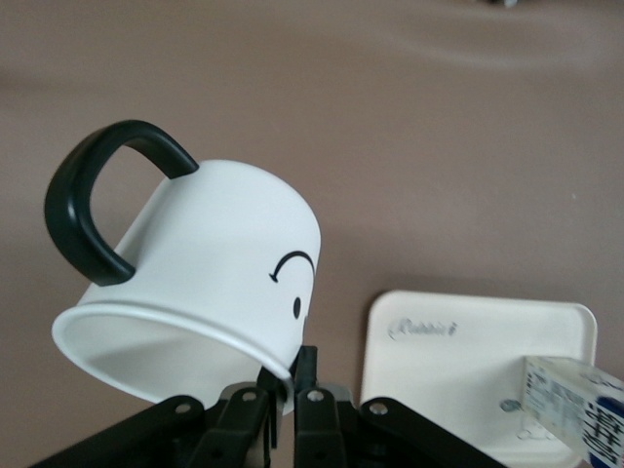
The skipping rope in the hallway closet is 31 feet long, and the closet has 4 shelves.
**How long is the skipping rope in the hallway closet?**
The skipping rope is 31 feet long.

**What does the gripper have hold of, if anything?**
The rim of a white mug

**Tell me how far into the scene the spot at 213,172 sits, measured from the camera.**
6.0 inches

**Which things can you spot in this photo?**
There is a white mug with a black handle, a white tray, a small white box with blue markings, and a black gripper.

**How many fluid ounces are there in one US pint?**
There are 16 US fluid ounces in one US pint.

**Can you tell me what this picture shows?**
A black gripper holds a tilted white mug by its rim above a plain brownish surface, with a white tray and a small printed box off to the right.

